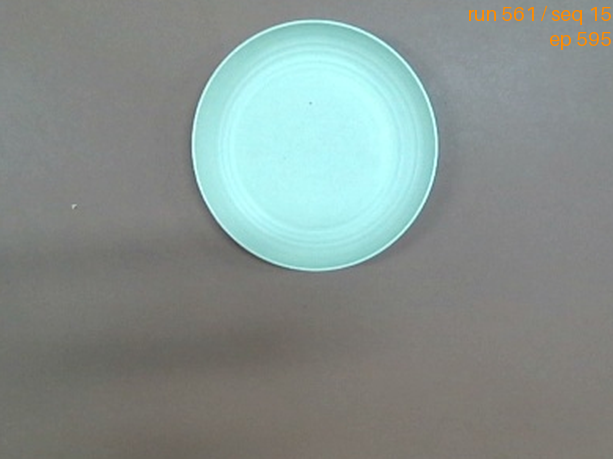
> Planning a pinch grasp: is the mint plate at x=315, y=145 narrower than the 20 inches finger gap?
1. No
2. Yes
2. Yes
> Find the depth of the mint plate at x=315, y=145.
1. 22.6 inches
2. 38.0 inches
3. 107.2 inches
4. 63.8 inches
1. 22.6 inches
